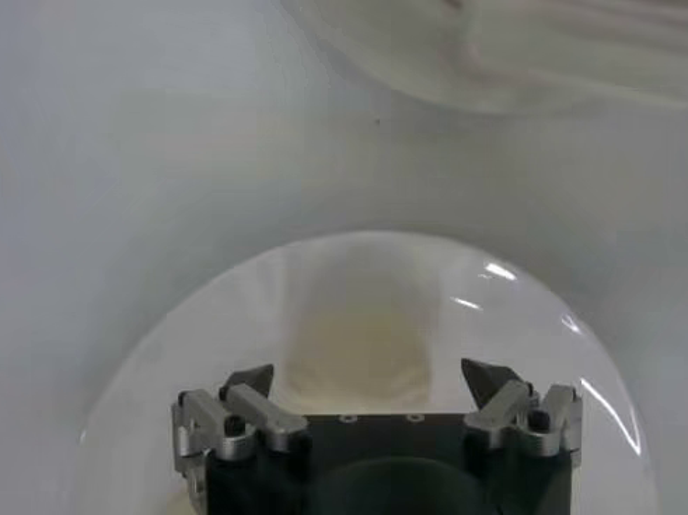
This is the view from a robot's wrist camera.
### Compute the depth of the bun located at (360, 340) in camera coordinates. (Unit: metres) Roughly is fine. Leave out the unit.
0.25

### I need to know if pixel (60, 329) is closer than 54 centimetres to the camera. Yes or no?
yes

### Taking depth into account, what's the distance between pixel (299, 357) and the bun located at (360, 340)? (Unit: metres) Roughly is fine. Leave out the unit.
0.03

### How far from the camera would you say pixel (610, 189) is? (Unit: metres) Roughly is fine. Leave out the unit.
0.29

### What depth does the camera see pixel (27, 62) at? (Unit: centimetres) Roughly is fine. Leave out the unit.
25

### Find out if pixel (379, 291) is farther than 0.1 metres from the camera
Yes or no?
yes

